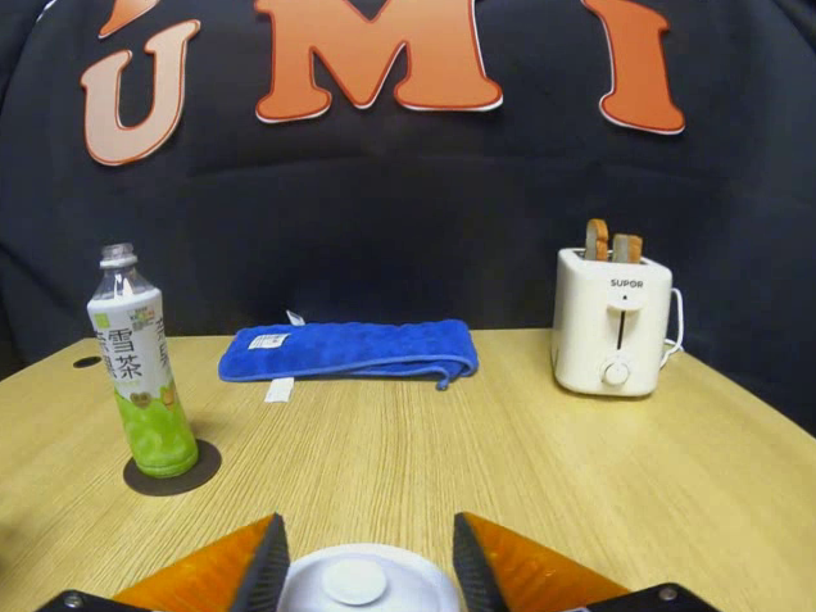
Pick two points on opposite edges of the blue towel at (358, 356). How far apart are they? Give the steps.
True size ≈ 36.7 cm
Edge pixels: (220, 360), (474, 353)
Apparent size = sqrt((474 - 220)^2 + (360 - 353)^2) = 254 px
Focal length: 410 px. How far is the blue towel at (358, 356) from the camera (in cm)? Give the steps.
Depth = focal length * true size / apparent size = 410 * 36.7 / 254 = 59.2 cm
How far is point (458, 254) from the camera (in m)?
0.643
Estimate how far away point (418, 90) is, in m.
0.529
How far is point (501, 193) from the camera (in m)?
0.591
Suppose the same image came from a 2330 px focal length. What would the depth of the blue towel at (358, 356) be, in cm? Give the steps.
Depth = focal length * true size / apparent size = 2330 * 36.7 / 254 = 336.7 cm
